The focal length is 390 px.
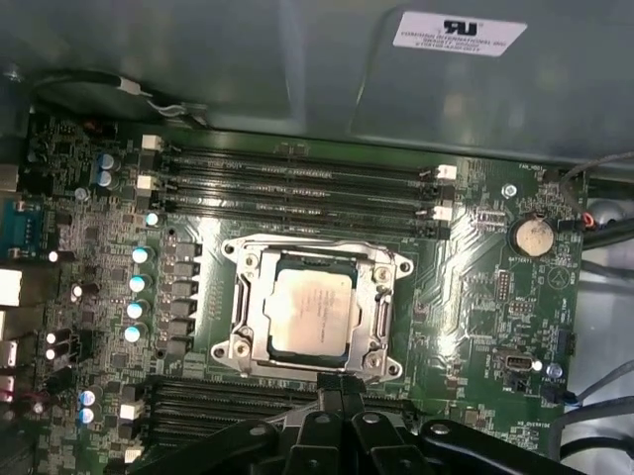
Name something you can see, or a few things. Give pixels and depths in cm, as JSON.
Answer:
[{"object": "green motherboard", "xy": [466, 298], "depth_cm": 21.4}, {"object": "cpu", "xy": [309, 312], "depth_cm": 20.5}, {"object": "coin battery", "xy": [532, 237], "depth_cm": 20.8}]

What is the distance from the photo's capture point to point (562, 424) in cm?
19.6

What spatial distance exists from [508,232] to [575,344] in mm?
70

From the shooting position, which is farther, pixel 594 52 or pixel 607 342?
pixel 607 342

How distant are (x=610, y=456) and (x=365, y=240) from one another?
7.62 inches

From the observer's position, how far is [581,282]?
23.0 centimetres

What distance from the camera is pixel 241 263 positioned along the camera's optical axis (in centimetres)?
20.8

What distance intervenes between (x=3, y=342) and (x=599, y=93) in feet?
0.91

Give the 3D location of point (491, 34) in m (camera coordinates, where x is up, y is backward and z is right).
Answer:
(0.053, -0.099, 0.045)

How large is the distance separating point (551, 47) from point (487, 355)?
0.16 m

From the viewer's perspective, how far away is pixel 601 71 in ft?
0.36

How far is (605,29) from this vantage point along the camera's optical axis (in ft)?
0.30

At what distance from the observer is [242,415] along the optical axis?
211 millimetres

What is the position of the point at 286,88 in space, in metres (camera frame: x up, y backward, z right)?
(0.061, -0.155, -0.012)

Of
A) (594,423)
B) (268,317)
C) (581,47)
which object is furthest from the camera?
(594,423)

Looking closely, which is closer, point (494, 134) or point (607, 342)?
point (494, 134)

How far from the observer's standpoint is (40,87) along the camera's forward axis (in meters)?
0.15

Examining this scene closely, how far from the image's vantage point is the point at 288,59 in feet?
0.42
